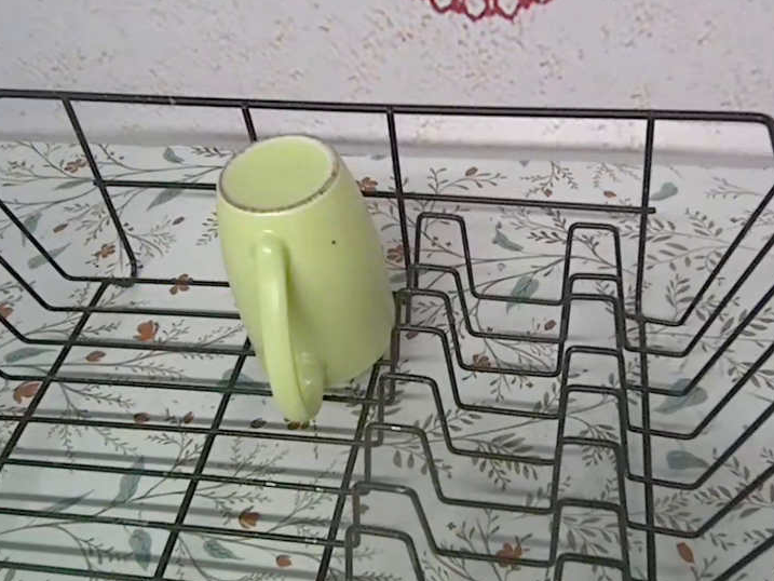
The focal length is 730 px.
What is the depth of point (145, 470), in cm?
40.1
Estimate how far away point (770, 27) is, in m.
0.511
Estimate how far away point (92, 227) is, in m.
0.534
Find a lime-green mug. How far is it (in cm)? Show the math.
Location: (301, 250)
Endpoints: (236, 299), (380, 245)
Apparent size = √((380 - 236)² + (299 - 245)²) = 154 px
Real size ≈ 7.6 cm
Depth = focal length · real size / apparent size = 730 · 7.6 / 154 = 36.0 cm
